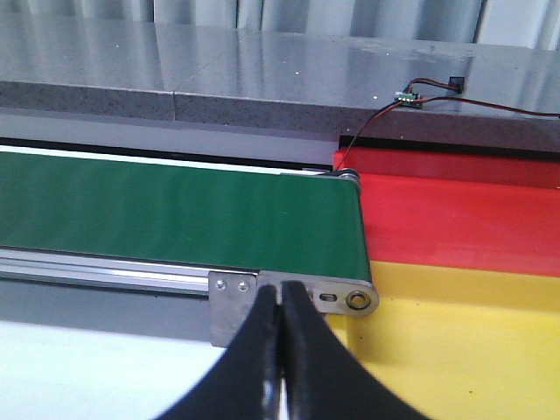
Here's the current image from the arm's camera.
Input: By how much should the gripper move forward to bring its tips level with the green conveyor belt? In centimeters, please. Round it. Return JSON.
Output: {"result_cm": 22}
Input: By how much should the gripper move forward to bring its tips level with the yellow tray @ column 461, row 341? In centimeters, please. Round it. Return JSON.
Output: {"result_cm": 18}
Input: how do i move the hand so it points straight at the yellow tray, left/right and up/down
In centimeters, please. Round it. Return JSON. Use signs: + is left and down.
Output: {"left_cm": -14, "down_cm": 15}
